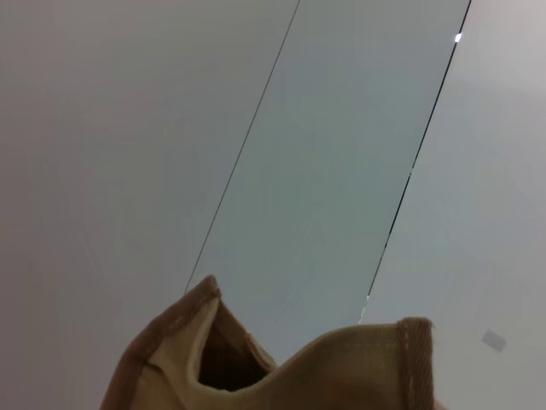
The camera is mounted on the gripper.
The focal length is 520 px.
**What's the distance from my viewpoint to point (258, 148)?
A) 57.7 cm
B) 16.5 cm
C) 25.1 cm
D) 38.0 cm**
A

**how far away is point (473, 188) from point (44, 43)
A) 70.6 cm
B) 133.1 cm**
A

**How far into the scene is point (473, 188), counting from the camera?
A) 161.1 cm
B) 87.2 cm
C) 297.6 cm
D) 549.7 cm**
B

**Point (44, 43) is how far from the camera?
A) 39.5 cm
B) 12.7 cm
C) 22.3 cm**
A

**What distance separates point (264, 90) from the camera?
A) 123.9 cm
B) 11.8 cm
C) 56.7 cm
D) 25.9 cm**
C

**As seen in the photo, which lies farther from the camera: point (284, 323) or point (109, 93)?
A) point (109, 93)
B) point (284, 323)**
B

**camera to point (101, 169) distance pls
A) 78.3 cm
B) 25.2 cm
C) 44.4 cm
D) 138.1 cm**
C

